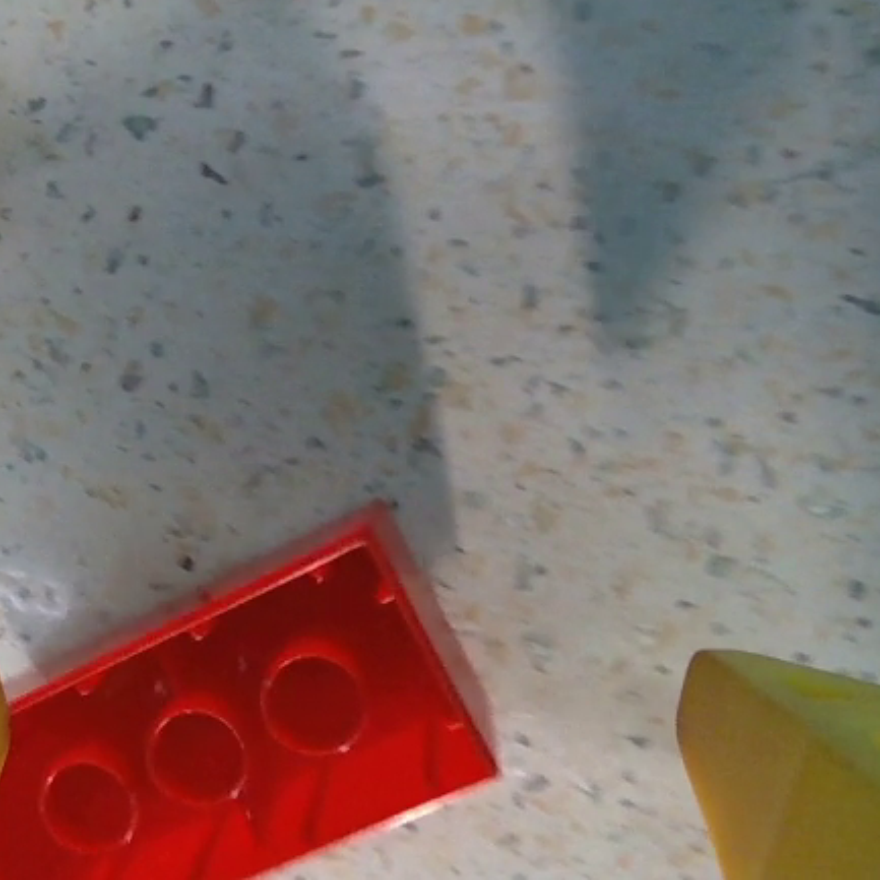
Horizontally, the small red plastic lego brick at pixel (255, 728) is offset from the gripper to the left.
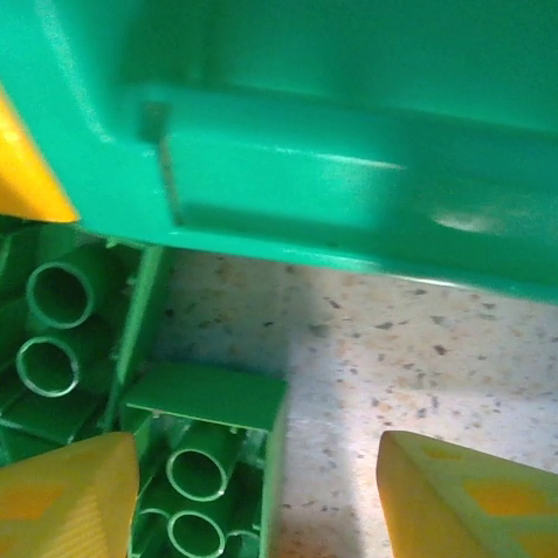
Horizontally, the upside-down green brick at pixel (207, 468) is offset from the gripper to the left.
